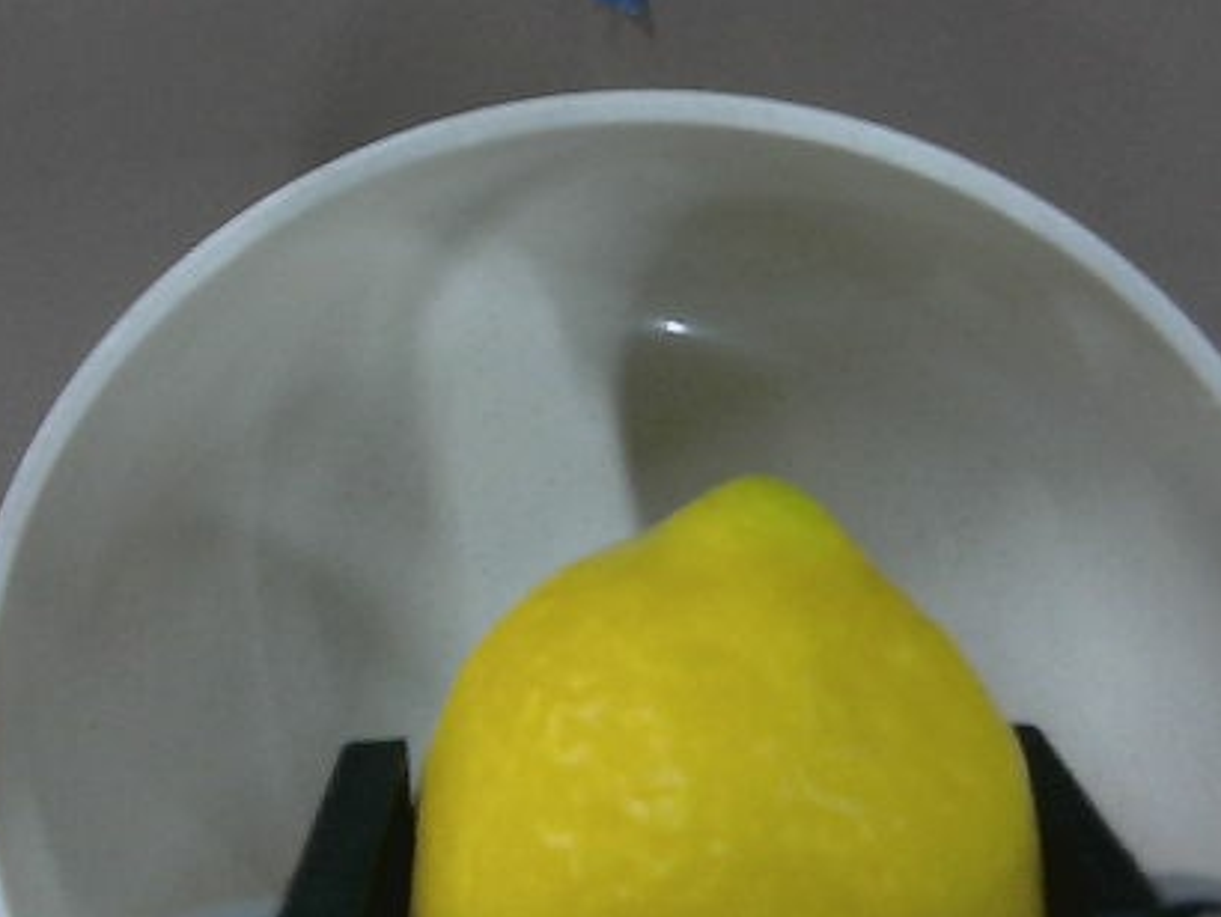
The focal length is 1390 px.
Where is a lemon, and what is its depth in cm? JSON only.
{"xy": [728, 790], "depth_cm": 11.1}
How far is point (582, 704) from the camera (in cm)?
11.8
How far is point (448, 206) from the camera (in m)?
0.188
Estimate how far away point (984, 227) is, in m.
0.151
